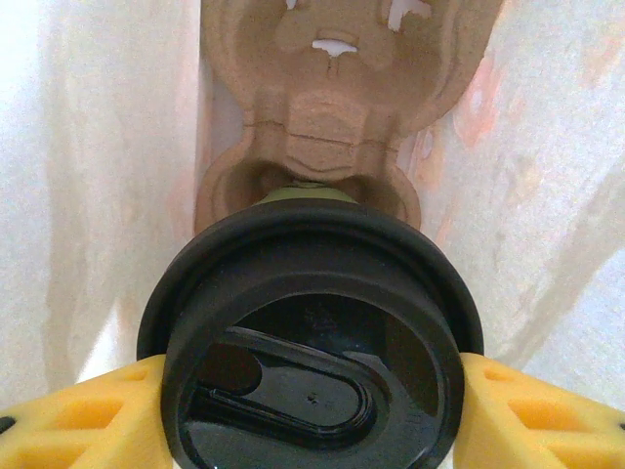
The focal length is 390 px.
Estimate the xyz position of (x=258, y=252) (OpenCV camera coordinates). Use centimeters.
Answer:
(-1.0, 0.4, 8.1)

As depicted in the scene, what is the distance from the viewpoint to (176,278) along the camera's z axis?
0.289 feet

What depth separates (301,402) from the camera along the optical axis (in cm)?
8.2

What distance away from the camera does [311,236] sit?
83mm

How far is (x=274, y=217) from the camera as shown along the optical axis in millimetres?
82

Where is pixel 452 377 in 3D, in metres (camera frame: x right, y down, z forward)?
(0.030, 0.029, 0.078)

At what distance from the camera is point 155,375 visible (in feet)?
0.267

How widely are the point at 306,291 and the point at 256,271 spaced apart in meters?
0.011

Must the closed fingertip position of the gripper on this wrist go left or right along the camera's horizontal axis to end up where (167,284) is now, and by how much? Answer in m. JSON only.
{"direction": "left", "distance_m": 0.034}

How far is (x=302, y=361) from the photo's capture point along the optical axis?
0.250 ft

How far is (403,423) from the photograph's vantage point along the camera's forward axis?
0.267 ft

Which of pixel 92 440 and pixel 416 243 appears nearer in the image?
pixel 92 440

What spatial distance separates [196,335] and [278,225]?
0.028 metres

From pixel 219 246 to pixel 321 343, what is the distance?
31 millimetres

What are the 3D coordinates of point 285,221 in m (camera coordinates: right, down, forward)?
(-0.005, -0.003, 0.083)

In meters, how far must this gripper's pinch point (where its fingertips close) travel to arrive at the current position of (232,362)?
0.025

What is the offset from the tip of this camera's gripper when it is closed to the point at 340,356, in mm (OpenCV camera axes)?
(5, -10, -16)

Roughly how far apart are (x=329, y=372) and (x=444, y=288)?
34 millimetres

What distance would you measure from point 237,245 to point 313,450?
1.88 inches

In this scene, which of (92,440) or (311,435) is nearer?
(92,440)

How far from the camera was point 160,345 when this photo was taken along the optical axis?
0.309 ft

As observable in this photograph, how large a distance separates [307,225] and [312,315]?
2.0cm

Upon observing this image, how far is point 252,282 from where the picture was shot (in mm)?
72
